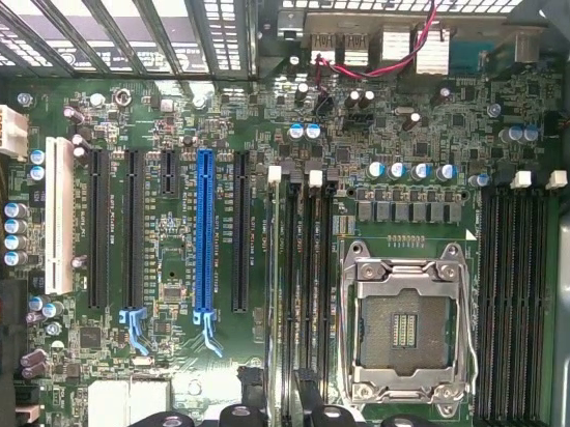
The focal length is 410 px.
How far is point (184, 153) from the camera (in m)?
0.233
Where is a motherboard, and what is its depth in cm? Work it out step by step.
Location: (341, 228)
Endpoints: (29, 289), (553, 270)
Size in pixels = √((553 − 29)² + (289 − 270)²) = 524 px
Real size ≈ 30.2 cm
Distance from the camera = focal length × real size / size in pixels = 410 × 30.2 / 524 = 23.6 cm
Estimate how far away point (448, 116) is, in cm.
23.4
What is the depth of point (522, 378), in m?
0.235
